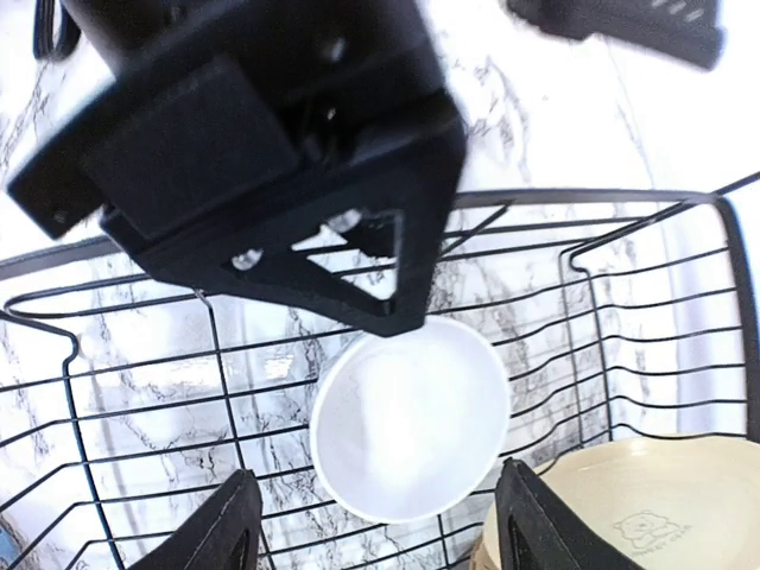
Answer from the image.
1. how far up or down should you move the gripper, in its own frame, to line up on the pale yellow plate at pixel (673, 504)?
down: 11.5 cm
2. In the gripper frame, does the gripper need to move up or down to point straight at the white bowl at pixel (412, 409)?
down
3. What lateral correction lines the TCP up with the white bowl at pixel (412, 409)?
right: 2.3 cm
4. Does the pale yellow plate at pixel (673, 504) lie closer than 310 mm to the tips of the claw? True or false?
true
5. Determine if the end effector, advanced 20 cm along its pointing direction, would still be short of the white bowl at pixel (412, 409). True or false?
false
